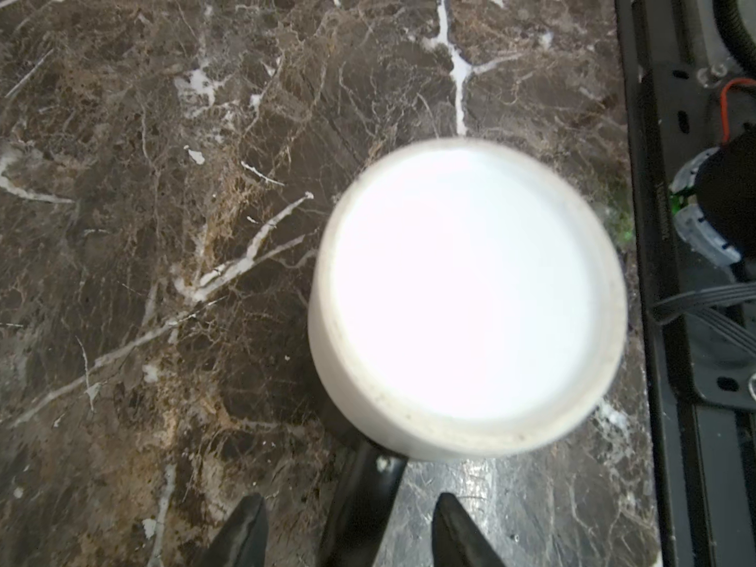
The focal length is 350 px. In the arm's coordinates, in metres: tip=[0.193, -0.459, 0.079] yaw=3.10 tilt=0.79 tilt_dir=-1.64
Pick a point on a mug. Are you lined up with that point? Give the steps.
Mug: at (469, 303)
Where the gripper would land, going straight down: (340, 483)
Error right in the picture ≈ 0.030 m
Error up in the picture ≈ 0.048 m
Picture right, in the arm's axes = (cos(yaw), sin(yaw)) = (cos(3.10), sin(3.10)) = (-0.999, 0.042)
Picture up, in the arm's axes = (-sin(yaw), cos(yaw)) = (-0.042, -0.999)
Move = error right * picture right + error up * picture up = 0.030 * (-0.999, 0.042) + 0.048 * (-0.042, -0.999) = (-0.032, -0.047) m
Target = tip + move = (0.193, -0.459) + (-0.032, -0.047) = (0.161, -0.506) m
Length of the move = sqrt((-0.032)^2 + (-0.047)^2) = 0.057 m
Lined up (within 0.02 m)? 0.057 >= 0.02, so no
